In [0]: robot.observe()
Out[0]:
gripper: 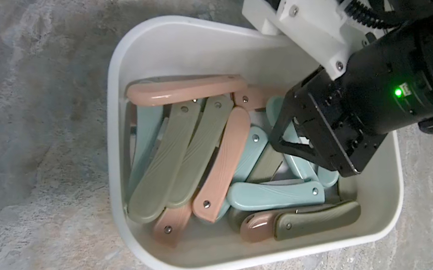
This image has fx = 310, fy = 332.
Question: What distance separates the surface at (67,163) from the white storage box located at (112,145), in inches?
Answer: 2.7 inches.

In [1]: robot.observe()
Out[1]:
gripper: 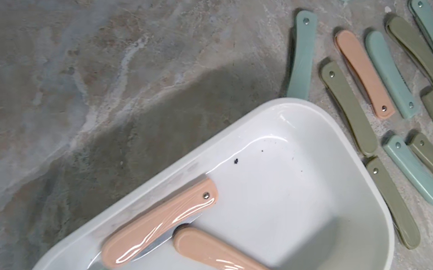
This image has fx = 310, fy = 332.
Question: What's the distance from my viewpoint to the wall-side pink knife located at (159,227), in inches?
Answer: 10.1 inches.

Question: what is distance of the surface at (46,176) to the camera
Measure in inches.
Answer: 10.5 inches.

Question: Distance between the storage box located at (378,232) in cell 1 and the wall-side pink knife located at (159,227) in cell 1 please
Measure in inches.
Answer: 7.2 inches.

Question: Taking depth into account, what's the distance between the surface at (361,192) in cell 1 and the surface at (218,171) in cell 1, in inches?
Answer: 5.0 inches.

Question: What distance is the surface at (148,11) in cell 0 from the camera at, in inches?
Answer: 11.5 inches.

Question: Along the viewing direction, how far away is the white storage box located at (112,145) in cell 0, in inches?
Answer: 7.7 inches.

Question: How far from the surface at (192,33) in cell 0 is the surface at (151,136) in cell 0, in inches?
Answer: 3.0 inches.

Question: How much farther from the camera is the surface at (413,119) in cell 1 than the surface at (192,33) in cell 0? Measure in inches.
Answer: 3.0 inches.

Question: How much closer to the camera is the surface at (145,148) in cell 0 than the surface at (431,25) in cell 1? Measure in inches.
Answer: 3.3 inches.

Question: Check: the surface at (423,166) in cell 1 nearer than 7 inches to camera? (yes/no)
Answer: No.

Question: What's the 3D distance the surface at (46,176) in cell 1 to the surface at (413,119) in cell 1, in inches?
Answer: 13.9 inches.

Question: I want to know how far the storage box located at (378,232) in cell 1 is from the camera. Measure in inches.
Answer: 9.3 inches.

